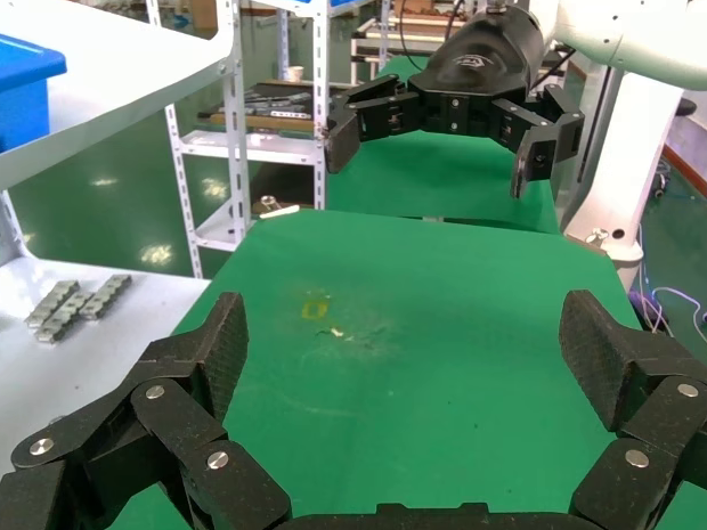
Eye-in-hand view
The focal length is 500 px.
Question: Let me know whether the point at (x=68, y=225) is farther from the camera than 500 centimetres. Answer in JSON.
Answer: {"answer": false}

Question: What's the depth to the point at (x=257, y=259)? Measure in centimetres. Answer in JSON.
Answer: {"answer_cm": 71.1}

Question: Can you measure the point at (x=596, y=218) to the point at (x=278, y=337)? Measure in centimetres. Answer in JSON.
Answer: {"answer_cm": 148.1}

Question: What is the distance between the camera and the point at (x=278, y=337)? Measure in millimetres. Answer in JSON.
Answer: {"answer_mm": 575}

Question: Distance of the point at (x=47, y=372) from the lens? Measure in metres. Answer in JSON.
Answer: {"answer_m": 0.622}

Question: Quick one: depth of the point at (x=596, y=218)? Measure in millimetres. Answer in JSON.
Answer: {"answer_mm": 1699}

